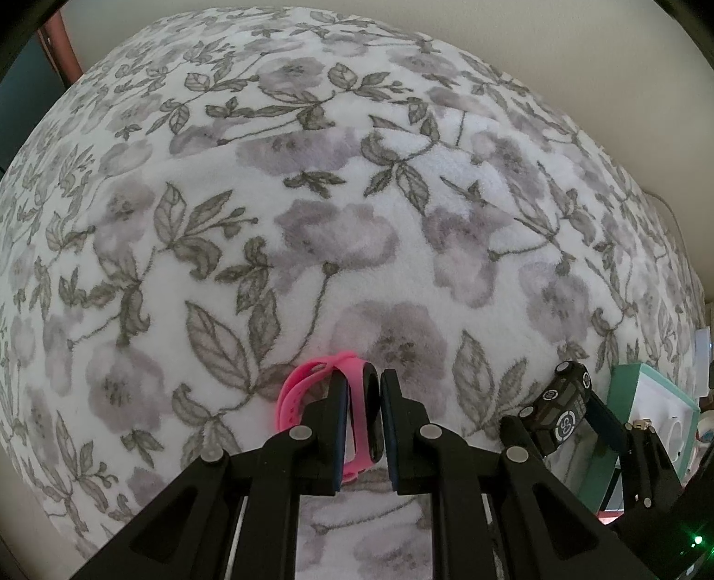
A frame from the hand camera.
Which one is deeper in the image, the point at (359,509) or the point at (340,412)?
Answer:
point at (359,509)
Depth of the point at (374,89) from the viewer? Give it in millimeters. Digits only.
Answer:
202
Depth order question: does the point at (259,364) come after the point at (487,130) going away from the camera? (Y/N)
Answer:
N
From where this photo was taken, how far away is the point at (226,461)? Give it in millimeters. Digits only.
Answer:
61
